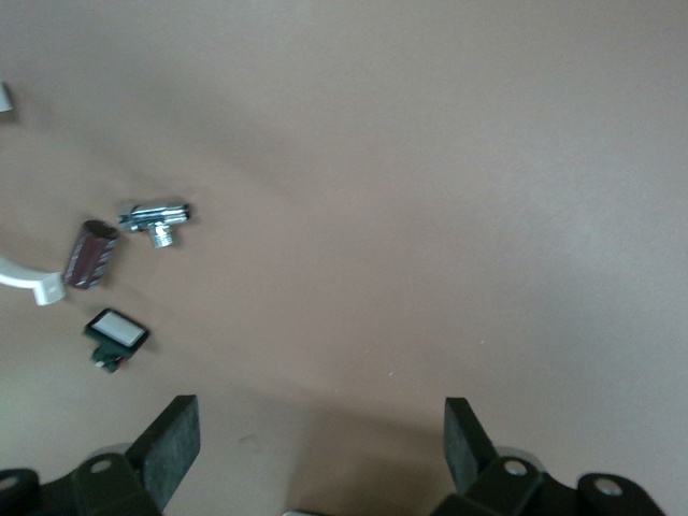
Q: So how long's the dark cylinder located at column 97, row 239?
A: about 6.6 cm
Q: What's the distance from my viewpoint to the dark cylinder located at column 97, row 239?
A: about 36.5 cm
